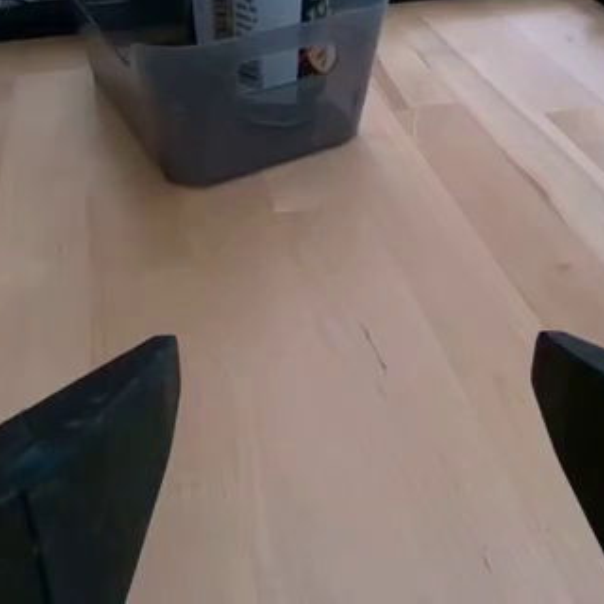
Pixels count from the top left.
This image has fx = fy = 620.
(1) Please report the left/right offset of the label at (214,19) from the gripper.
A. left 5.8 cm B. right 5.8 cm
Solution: A. left 5.8 cm
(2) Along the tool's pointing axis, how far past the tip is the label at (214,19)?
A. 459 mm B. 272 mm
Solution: B. 272 mm
